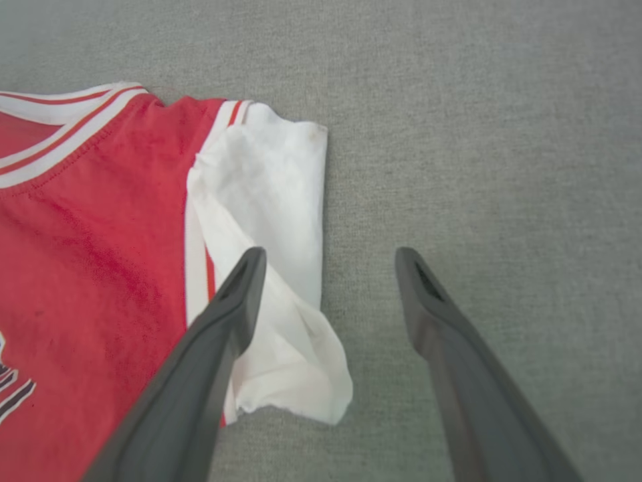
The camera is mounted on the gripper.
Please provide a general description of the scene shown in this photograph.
A garment with a round striped collar lies on a plain grey fabric-like surface, extending beyond the left side of the view. Its main panel is red, and a white sleeve section appears folded and creased. Two dark gripper fingers reach in from the bottom of the image.
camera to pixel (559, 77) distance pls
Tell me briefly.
15.9 centimetres from the camera.
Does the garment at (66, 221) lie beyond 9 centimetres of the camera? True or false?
true
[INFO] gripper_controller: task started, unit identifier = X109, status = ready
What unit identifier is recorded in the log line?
The recorded unit identifier is X109.
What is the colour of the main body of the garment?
Red
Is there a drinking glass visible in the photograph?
No, there is no drinking glass visible in the photograph.
